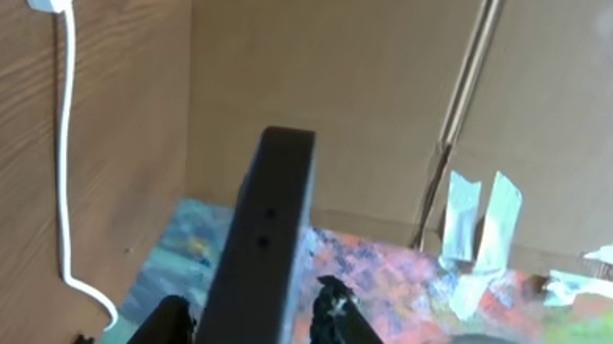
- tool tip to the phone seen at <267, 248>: 1.9 cm.
